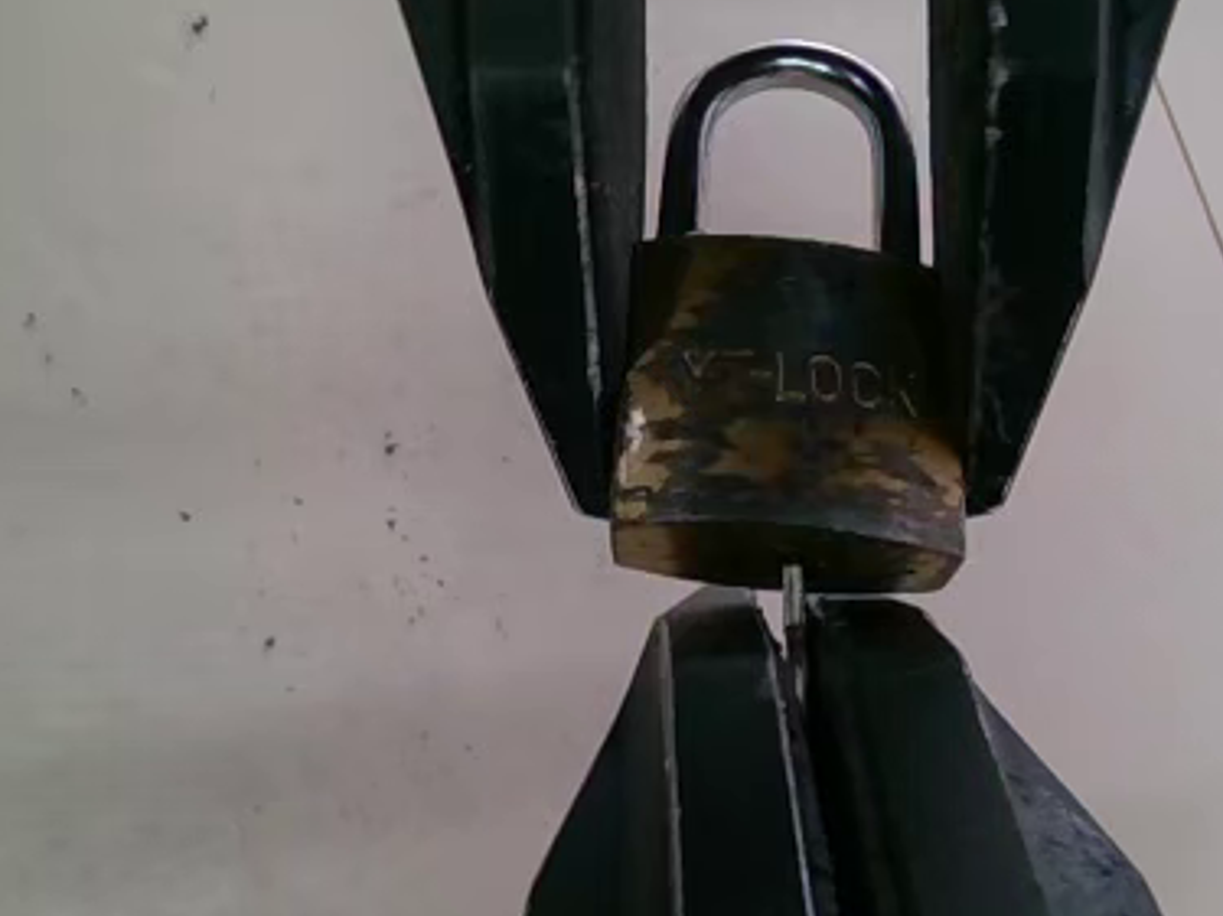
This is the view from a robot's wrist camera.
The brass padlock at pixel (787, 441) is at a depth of 8.3 cm.
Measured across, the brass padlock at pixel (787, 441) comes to 2.1 cm.
